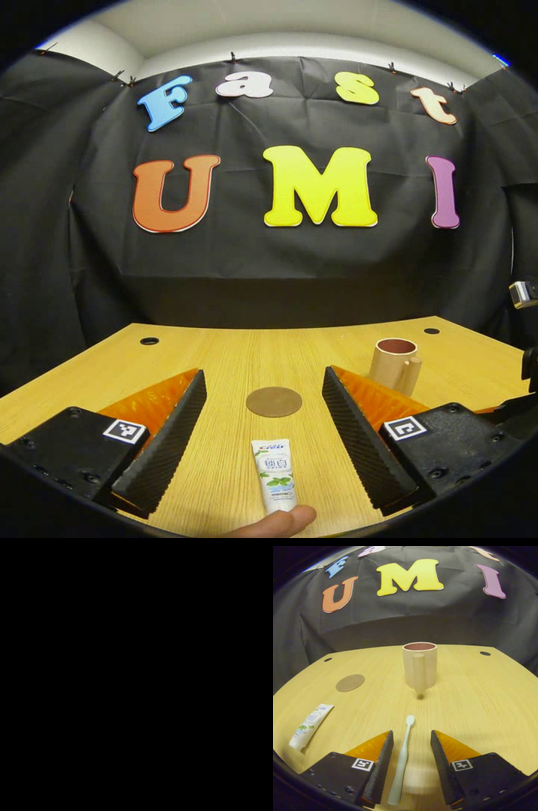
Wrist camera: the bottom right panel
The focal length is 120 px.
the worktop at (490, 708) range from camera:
176 mm.
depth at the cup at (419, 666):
197 mm.
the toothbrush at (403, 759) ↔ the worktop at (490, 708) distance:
185 mm.
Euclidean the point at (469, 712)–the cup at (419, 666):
130 mm.
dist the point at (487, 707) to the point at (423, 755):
155 mm.
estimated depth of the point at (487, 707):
179 mm.
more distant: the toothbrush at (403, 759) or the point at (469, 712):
The point at (469, 712).
